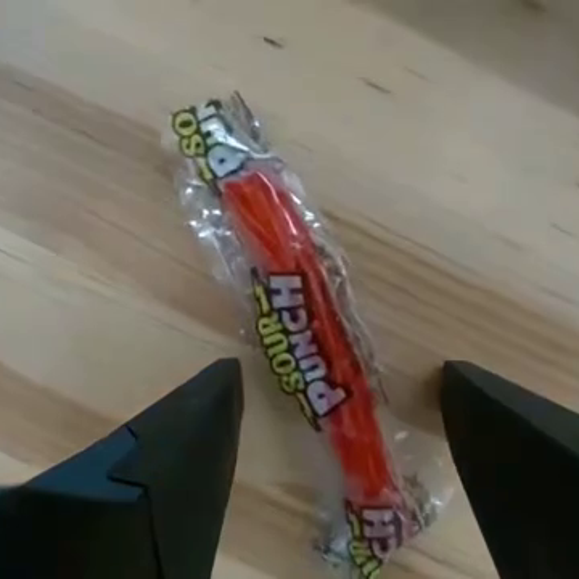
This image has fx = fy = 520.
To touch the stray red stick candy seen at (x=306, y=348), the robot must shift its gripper 0.9 cm left, 1.3 cm up and 1.2 cm back.
